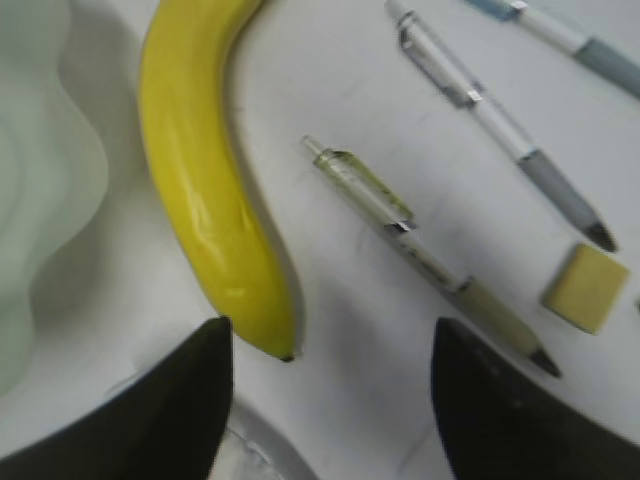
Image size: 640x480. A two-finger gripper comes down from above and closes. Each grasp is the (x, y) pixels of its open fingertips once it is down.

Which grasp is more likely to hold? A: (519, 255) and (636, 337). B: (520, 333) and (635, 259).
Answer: A

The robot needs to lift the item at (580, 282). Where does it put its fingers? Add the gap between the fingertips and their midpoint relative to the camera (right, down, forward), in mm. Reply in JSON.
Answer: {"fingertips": [[535, 260], [629, 316]], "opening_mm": 45, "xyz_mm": [113, 29, 214]}

